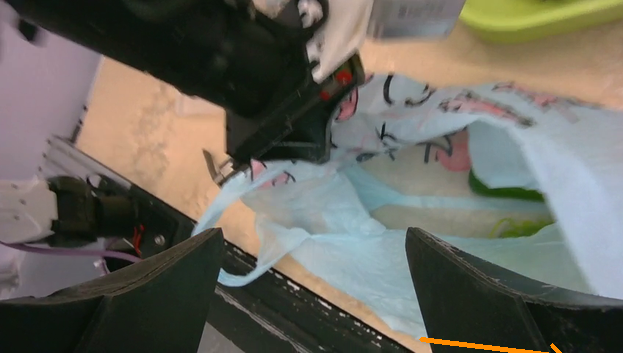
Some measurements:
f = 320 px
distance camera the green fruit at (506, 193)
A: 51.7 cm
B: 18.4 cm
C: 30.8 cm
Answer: C
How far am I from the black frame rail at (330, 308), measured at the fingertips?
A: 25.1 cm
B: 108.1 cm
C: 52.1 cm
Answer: A
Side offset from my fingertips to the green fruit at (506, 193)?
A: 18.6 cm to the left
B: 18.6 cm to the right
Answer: B
